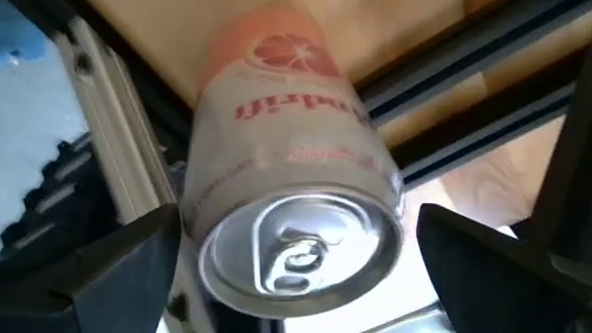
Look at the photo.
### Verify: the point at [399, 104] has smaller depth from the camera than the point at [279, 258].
no

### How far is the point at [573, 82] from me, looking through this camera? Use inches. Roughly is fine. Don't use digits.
eight inches

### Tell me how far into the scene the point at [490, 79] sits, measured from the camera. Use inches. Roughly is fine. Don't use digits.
eight inches

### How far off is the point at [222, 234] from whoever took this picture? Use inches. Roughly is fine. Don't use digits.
four inches

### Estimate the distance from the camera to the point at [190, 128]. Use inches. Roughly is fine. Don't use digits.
eight inches

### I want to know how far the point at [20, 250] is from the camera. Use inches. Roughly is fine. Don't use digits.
eleven inches

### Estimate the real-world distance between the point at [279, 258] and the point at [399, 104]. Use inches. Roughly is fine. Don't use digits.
five inches

